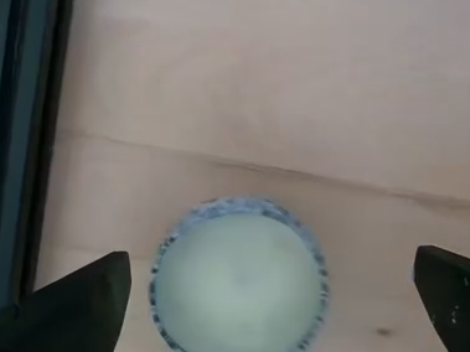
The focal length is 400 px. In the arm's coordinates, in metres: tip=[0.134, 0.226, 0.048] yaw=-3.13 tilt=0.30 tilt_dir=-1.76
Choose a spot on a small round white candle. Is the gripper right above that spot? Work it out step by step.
Small round white candle: at (236, 284)
Where the gripper would land: (258, 245)
Offset right in the picture ≈ -0.007 m
Offset up in the picture ≈ -0.014 m
Picture right, in the arm's axes = (cos(yaw), sin(yaw)) = (cos(-3.13), sin(-3.13)) = (-1.000, -0.012)
Picture up, in the arm's axes = (-sin(yaw), cos(yaw)) = (0.012, -1.000)
Move = offset right · picture right + offset up · picture up = -0.007 · (-1.000, -0.012) + (-0.014) · (0.012, -1.000) = (0.007, 0.014) m
Goal = tip + move = (0.134, 0.226) + (0.007, 0.014) = (0.141, 0.240) m
Length of the move = √(0.007² + 0.014²) = 0.016 m
Lined up (within 0.02 m)? 0.016 < 0.02, so yes
